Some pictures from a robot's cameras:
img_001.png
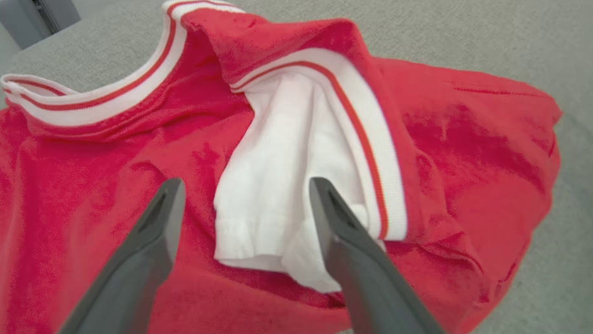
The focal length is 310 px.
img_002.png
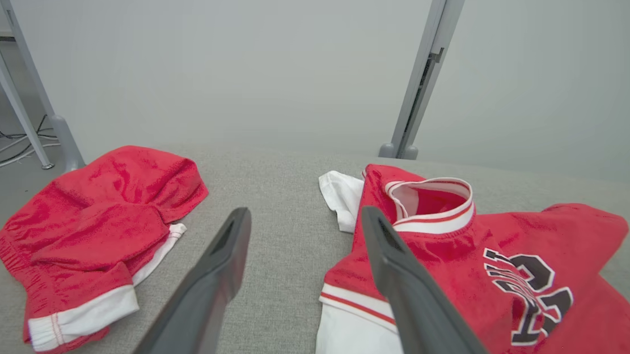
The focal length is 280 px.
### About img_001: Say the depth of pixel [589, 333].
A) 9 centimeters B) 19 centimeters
B)

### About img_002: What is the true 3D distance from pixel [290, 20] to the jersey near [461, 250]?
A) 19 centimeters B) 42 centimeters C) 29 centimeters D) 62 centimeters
D)

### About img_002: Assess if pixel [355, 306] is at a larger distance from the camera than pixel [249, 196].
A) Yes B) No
B)

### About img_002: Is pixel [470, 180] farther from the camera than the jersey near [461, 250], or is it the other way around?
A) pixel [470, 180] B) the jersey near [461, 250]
A)

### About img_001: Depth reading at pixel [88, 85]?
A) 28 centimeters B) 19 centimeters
B)

